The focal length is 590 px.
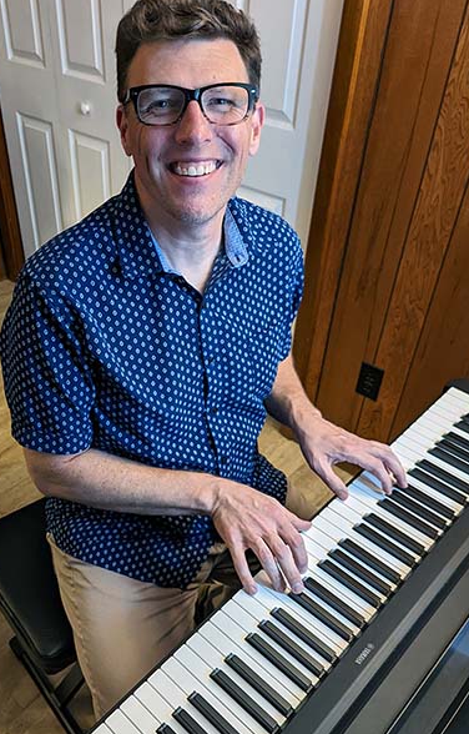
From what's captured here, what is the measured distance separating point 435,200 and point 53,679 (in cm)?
148

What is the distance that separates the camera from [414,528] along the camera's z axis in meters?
0.83

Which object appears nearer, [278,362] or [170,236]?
[170,236]

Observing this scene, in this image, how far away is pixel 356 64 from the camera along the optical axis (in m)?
1.38

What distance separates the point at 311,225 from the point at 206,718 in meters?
1.32

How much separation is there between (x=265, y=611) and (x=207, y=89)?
68 cm

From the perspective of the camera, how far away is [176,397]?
2.92 feet

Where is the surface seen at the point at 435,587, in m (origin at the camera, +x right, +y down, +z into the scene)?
(0.25, 0.28, 0.74)

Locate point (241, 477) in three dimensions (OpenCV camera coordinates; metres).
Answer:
(0.01, 0.20, 1.08)

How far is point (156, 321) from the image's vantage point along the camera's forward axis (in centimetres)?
85

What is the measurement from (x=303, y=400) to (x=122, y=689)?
1.88 feet

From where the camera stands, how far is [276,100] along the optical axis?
1580 mm

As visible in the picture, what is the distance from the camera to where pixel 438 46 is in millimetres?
1299

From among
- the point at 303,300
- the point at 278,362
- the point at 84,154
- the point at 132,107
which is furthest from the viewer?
the point at 84,154

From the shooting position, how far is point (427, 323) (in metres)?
1.63

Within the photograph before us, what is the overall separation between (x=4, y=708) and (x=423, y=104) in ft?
5.58

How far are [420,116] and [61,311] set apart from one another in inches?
41.2

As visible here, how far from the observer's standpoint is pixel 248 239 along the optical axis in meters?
0.99

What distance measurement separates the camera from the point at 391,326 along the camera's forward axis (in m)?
1.70

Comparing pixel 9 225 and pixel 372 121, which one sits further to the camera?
pixel 9 225

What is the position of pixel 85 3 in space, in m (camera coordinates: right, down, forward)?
(-0.49, -1.19, 1.90)

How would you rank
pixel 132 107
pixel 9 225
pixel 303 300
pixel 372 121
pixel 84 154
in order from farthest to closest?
pixel 9 225
pixel 84 154
pixel 303 300
pixel 372 121
pixel 132 107

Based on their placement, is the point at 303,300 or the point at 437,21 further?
the point at 303,300
